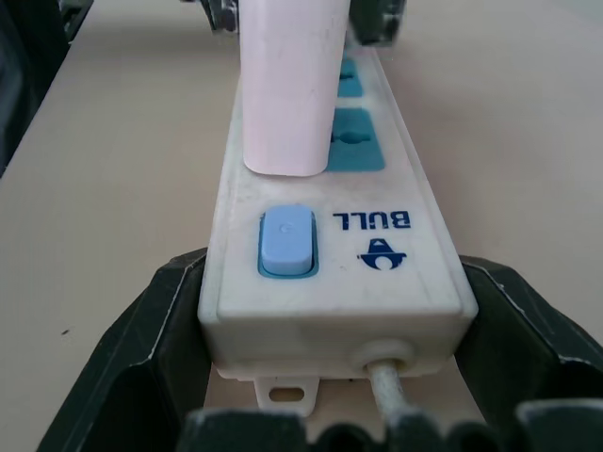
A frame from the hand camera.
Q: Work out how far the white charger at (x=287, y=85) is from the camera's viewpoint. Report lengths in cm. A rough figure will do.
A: 8 centimeters
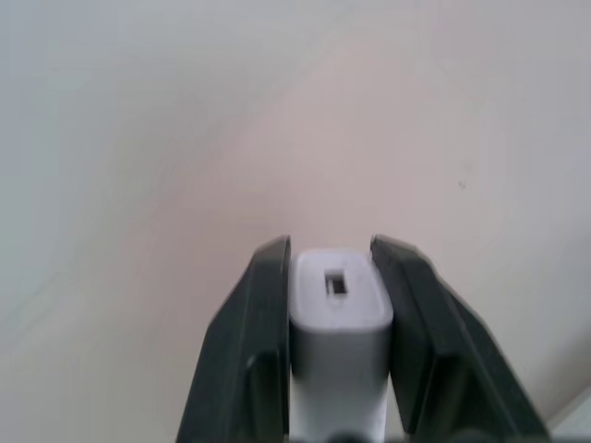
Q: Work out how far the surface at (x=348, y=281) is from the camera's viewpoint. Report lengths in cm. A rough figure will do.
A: 8 centimeters
